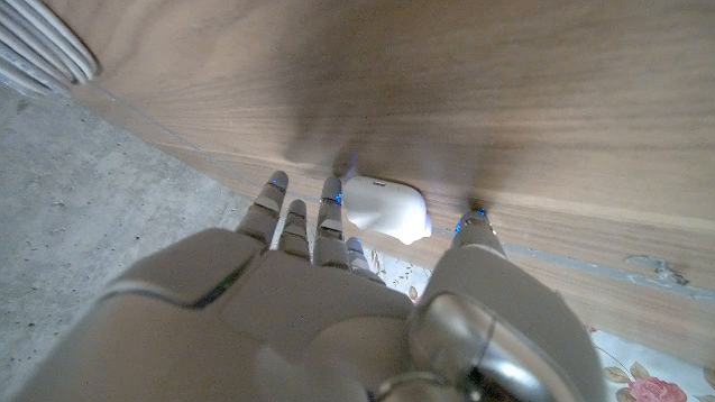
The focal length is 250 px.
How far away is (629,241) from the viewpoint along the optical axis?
11.1cm

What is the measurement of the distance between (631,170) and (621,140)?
15 mm

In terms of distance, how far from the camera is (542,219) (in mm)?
125

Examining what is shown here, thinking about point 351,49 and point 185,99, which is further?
point 185,99

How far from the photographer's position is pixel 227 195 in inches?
23.16

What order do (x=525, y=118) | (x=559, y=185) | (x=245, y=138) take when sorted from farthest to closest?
(x=245, y=138), (x=559, y=185), (x=525, y=118)

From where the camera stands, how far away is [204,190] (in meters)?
0.548

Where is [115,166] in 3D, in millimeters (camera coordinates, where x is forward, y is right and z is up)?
(434, -412, 53)

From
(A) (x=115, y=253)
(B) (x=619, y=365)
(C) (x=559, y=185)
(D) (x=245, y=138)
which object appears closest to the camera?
(C) (x=559, y=185)

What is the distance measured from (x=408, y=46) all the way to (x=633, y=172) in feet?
0.260

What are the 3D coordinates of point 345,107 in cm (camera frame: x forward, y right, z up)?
(11.0, -0.5, 3.8)

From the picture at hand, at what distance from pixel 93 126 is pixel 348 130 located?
510 millimetres

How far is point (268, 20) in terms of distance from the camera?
0.280ft

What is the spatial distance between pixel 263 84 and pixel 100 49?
13.3 cm

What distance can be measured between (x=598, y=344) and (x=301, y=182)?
0.436m

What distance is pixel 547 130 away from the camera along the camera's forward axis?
0.077 m

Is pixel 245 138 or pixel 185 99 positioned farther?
pixel 245 138

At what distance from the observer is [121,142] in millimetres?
437

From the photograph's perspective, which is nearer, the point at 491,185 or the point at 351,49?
the point at 351,49

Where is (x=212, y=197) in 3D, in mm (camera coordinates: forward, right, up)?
(562, -321, 7)

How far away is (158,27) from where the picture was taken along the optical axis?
11.7 centimetres

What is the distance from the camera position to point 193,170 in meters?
0.526
